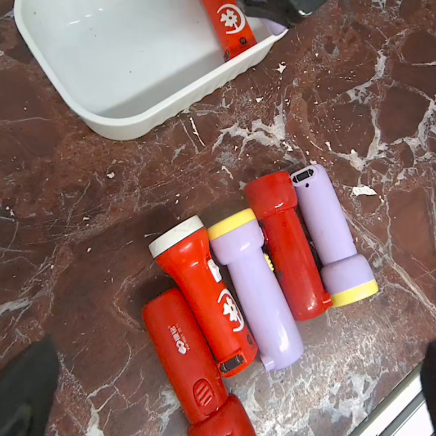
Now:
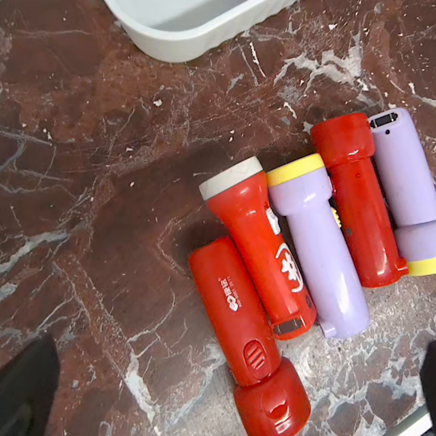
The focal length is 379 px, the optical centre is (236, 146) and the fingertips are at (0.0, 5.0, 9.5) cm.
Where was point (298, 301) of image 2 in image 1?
[239, 340]
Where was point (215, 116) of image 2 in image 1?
[162, 182]
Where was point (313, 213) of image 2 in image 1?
[249, 260]
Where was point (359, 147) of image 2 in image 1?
[284, 200]
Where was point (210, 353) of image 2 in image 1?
[166, 400]
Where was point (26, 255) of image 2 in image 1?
out of view
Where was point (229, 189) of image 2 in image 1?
[174, 245]
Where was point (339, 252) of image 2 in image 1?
[273, 292]
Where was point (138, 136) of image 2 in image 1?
[94, 206]
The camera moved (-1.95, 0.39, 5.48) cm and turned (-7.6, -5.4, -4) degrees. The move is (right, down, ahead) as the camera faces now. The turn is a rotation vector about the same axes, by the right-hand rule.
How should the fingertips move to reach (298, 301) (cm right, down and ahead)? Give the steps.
In image 1: (239, 340)
Lens distortion: small
With the camera's turn undone = (239, 340) rotated by (7.6, 5.4, 4) degrees = (263, 282)
Parallax in x = 263 − 298 = -35 px
Pixels from centre = 263 − 236 = 27 px
Depth = (focal length × move right − pixels from centre × move ahead) / parallax = (379 × (-1.95) − 27 × 5.48) / (-35) = (-739.05 − 147.96) / (-35) = -887.01 / (-35) = 25.3 cm
Right of the camera ≈ 4.1 cm
Down from the camera ≈ 9.8 cm
Offset = (right, down, depth) − fingertips = (4.1, 9.8, 25.3) − (0.0, 5.0, 9.5) = (4.1, 4.8, 15.8) cm
Is that point where the fingertips would close? no
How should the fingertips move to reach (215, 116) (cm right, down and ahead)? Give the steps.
In image 1: (162, 182)
Lens distortion: small
With the camera's turn undone = (162, 182) rotated by (7.6, 5.4, 4) degrees = (198, 128)
Parallax in x = 198 − 215 = -17 px
Pixels from centre = 198 − 236 = -38 px
Depth = (focal length × move right − pixels from centre × move ahead) / parallax = (379 × (-1.95) − (-38) × 5.48) / (-17) = (-739.05 − (-208.24)) / (-17) = -530.81 / (-17) = 31.2 cm
Right of the camera ≈ -1.8 cm
Down from the camera ≈ -2.3 cm
Offset = (right, down, depth) − fingertips = (-1.8, -2.3, 31.2) − (0.0, 5.0, 9.5) = (-1.8, -7.3, 21.7) cm
Is that point where the fingertips would close? no
